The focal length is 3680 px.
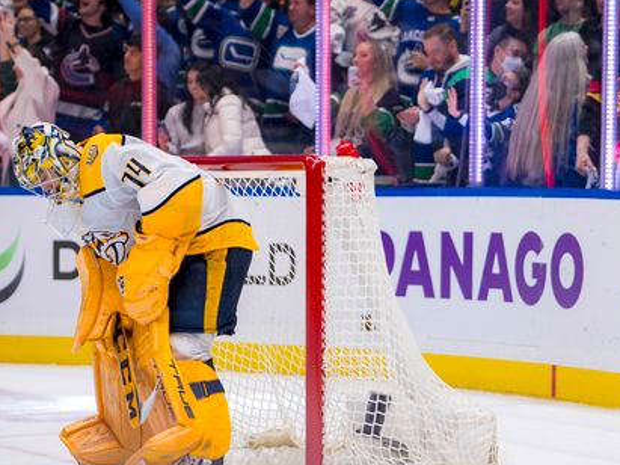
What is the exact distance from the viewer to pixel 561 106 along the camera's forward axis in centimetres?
1791

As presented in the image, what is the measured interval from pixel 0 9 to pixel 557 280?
6.66 m

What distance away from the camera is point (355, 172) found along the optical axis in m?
10.9

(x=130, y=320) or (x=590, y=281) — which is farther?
(x=590, y=281)

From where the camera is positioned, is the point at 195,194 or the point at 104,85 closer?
the point at 195,194

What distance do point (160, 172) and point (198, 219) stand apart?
0.58 feet

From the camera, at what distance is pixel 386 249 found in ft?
58.7

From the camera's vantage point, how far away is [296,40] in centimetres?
2092

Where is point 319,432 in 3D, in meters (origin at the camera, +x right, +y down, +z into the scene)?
(0.03, 0.55, 10.20)

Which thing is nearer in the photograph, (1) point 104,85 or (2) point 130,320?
(2) point 130,320

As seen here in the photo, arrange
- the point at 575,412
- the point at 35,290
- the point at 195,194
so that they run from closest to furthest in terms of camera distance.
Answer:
the point at 195,194 → the point at 575,412 → the point at 35,290

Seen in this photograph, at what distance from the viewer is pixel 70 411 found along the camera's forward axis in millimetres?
15358

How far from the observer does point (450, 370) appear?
17.2 m

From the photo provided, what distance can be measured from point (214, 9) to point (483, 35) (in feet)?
13.0

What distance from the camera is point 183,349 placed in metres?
10.8

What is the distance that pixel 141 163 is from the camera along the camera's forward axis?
10566 millimetres

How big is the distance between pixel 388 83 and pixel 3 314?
2.42 m

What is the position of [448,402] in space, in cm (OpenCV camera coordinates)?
(41, 50, 1075)

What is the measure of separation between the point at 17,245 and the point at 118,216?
8.71 meters

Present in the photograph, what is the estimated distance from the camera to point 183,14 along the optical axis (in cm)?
2156

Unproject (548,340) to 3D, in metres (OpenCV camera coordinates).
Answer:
(1.05, 0.48, 16.26)

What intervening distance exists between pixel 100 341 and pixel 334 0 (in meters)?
9.59

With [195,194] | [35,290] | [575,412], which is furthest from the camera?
[35,290]
